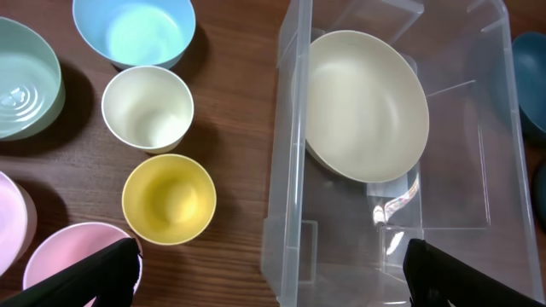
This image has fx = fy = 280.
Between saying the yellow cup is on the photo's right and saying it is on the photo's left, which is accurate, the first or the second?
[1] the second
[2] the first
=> [1] the second
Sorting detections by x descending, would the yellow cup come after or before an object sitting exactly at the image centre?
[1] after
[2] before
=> [1] after
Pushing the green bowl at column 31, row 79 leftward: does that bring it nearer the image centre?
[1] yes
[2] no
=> [2] no
